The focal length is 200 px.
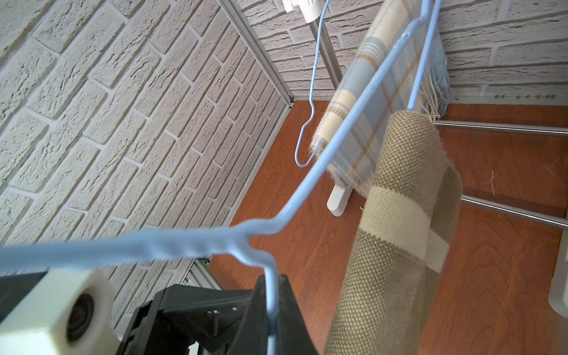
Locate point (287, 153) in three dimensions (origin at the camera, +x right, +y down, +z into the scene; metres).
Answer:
(0.049, -0.071, 0.745)

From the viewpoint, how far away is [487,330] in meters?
0.326

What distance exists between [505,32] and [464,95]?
0.481 feet

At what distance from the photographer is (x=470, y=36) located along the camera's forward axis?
1.320 feet

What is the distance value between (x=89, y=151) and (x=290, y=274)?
22.93 inches

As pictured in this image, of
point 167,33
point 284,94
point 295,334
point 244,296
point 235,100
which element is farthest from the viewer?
point 284,94

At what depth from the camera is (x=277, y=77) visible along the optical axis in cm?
82.0

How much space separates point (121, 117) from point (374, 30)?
23.17 inches

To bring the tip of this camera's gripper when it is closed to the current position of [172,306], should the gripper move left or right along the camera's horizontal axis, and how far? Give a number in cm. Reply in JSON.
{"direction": "left", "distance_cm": 7.5}

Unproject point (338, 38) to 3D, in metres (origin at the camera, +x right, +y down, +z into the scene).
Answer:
(0.179, -0.350, 0.553)

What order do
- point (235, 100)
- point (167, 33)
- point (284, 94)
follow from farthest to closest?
point (284, 94) → point (235, 100) → point (167, 33)

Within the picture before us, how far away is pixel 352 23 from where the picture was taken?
0.495 m

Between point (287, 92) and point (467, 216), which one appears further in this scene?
point (287, 92)

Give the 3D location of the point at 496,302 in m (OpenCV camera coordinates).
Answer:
(0.371, 0.199, 0.333)

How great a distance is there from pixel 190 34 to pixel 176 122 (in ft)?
0.779

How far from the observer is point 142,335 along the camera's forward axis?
13.2 centimetres

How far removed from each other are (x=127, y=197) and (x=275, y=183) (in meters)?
0.445

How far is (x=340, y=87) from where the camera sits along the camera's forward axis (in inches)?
12.64

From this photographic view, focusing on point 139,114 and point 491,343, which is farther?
point 139,114

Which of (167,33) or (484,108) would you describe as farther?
(167,33)

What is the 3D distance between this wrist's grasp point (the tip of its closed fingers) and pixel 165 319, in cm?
10.8

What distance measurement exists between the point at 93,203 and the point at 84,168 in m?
0.088

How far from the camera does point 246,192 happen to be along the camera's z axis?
0.832 metres

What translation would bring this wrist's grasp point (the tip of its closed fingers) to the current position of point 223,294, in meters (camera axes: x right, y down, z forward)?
(-0.040, 0.036, 0.058)

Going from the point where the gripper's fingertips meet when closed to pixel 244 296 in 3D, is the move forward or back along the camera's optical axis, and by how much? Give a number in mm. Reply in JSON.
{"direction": "forward", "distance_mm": 57}

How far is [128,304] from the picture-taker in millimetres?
633

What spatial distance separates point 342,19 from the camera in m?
0.501
